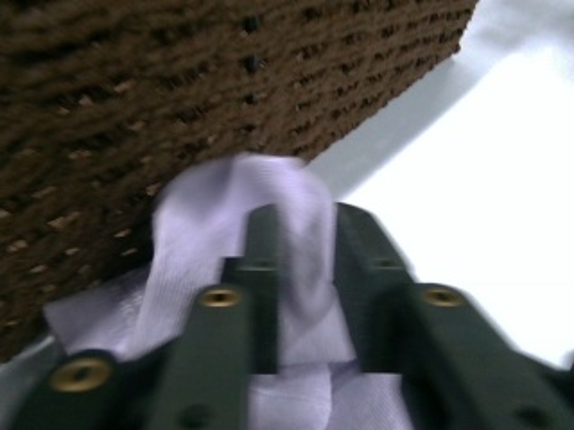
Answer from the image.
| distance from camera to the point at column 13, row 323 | 11 centimeters. |
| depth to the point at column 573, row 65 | 28 centimeters. |
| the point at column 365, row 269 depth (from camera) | 8 centimeters. |
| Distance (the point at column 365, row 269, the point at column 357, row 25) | 11 centimeters. |
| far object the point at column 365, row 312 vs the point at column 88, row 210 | The point at column 88, row 210. |
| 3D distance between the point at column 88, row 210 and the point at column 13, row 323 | 4 centimeters. |
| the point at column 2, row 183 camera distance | 8 centimeters. |
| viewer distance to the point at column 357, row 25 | 15 centimeters. |
